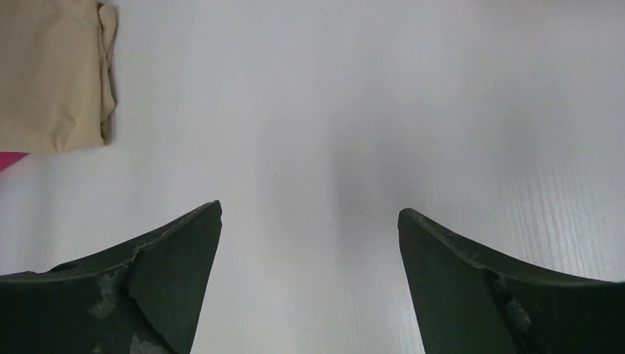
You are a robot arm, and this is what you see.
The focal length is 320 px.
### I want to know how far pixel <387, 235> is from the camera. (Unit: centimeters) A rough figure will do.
It's roughly 26 centimeters from the lens.

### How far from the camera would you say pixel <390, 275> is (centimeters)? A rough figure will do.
I'd estimate 26 centimeters.

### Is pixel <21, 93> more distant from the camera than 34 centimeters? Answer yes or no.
Yes.

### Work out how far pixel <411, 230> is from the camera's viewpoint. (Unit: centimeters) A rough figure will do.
I'd say 13 centimeters.

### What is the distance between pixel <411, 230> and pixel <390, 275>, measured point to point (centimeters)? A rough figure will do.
My estimate is 14 centimeters.

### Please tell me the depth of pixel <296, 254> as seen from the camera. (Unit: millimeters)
293 millimeters.

